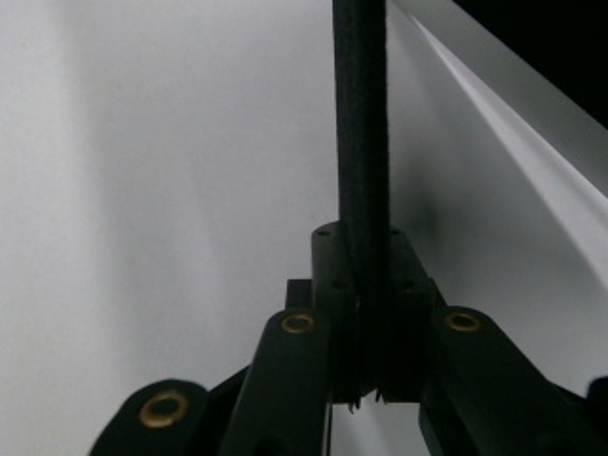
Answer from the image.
What's the straight distance from the spot at pixel (21, 247) over to the white sheet at (105, 190), in mm?
31 millimeters
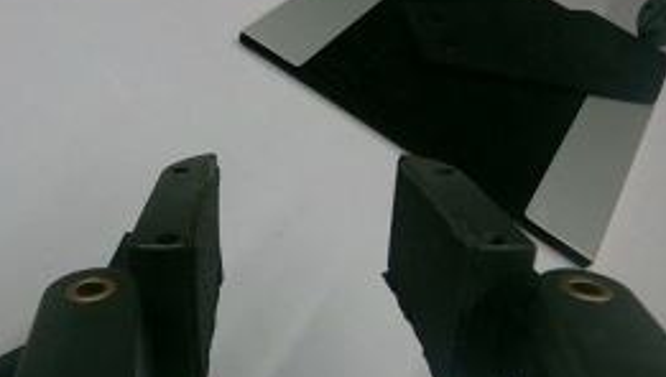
What's the straight distance from the spot at pixel (233, 49) over to the spot at pixel (111, 342), in mm?
184 millimeters
